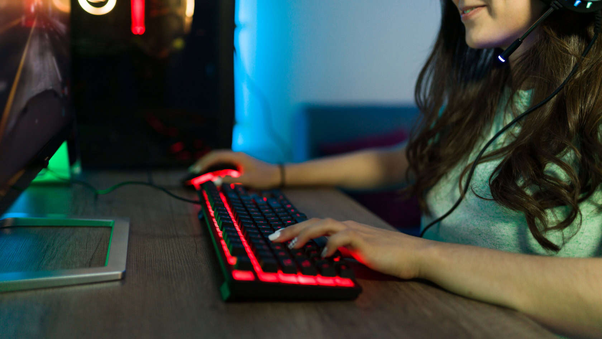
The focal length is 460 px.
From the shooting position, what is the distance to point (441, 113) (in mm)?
963

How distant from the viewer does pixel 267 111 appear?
1734mm

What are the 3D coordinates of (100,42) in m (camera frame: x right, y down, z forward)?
(-0.45, -0.28, 1.02)

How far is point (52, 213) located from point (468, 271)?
0.64 metres

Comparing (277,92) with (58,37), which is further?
(277,92)

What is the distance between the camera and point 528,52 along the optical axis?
0.76 m

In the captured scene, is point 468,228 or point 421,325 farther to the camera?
point 468,228

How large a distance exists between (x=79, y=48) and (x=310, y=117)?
0.86 m

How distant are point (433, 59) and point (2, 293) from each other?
0.86 m

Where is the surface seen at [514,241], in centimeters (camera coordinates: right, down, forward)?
(32, 11, 68)

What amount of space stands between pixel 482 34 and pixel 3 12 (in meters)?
0.67

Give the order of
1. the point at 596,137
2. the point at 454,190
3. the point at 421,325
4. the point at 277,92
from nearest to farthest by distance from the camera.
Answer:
1. the point at 421,325
2. the point at 596,137
3. the point at 454,190
4. the point at 277,92

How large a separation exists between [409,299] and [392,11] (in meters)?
1.51

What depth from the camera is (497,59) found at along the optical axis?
829 millimetres

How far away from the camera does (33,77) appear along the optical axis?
63cm

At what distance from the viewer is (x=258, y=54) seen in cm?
167

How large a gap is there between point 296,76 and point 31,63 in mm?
1191

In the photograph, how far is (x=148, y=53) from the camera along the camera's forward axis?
3.47ft

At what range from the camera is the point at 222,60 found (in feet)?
3.59

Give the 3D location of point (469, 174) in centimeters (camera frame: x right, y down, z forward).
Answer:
(27, 1, 73)

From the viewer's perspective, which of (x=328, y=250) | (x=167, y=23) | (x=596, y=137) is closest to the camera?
(x=328, y=250)

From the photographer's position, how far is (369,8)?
1742mm

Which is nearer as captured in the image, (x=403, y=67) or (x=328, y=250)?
(x=328, y=250)
